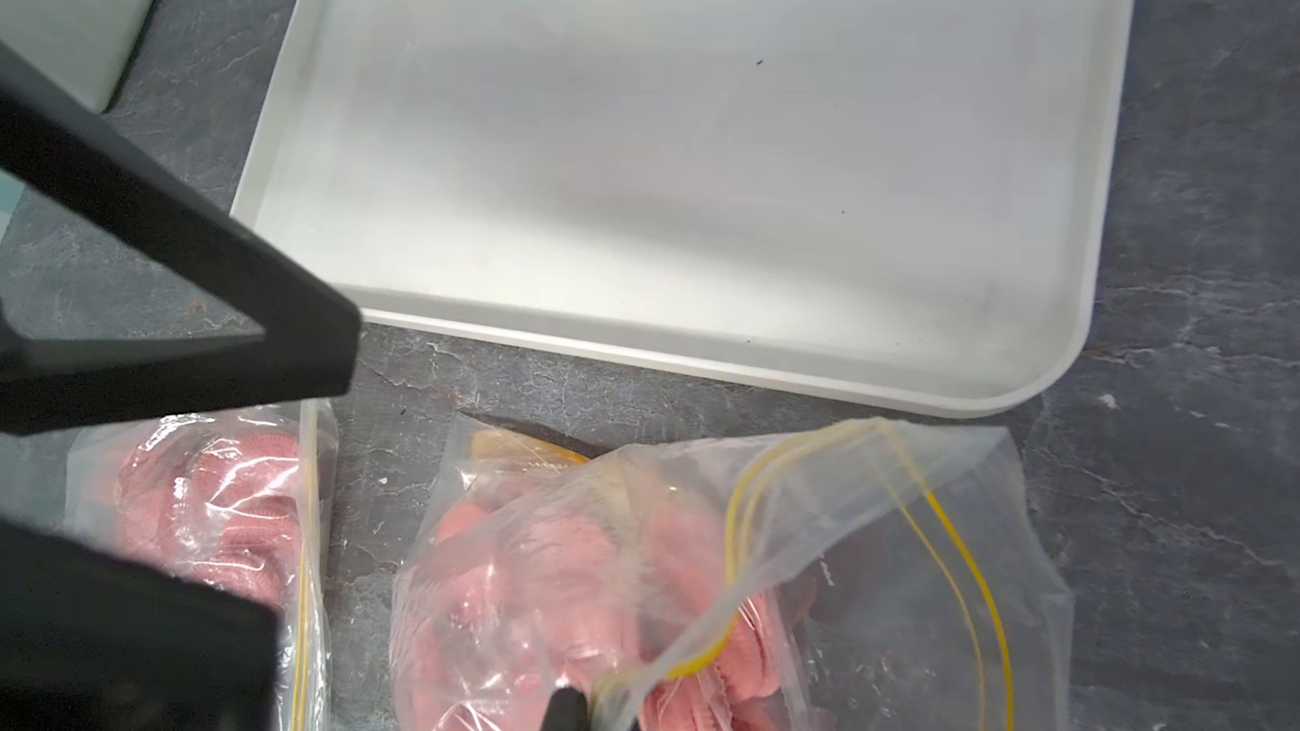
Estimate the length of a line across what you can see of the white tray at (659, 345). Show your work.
Actual size ≈ 40.8 cm
Edge pixels: (274, 70), (1109, 182)
Size in pixels = √((1109 − 274)² + (182 − 70)²) = 842 px
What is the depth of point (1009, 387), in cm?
18.0
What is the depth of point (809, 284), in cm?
20.9
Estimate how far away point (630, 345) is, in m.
0.232
